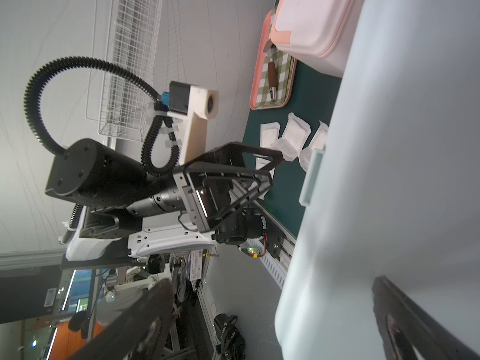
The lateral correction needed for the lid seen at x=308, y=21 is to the right.
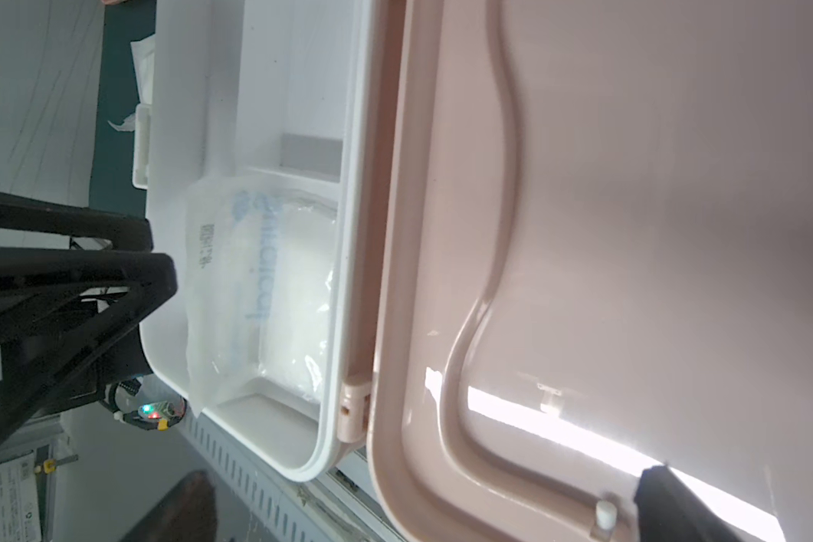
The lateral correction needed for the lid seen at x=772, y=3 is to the right.
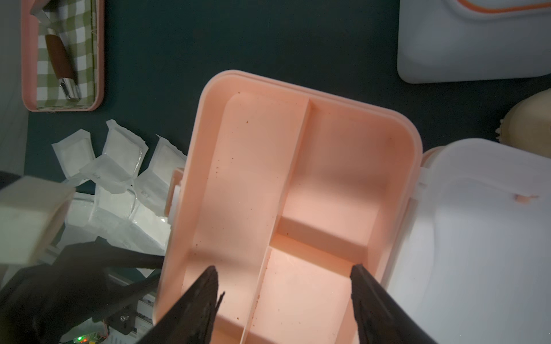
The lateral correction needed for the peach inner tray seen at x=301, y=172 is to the right.
